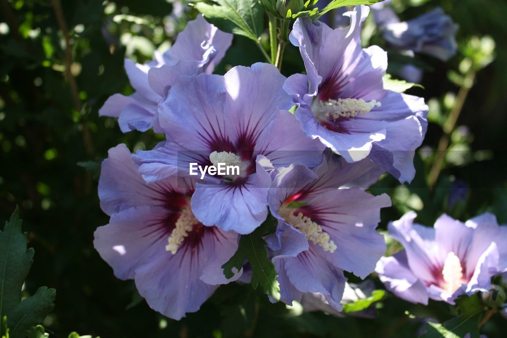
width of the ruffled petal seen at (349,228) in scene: 5.2 centimetres.
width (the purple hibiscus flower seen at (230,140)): 9.4 centimetres.
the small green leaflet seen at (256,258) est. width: 2.6 centimetres.
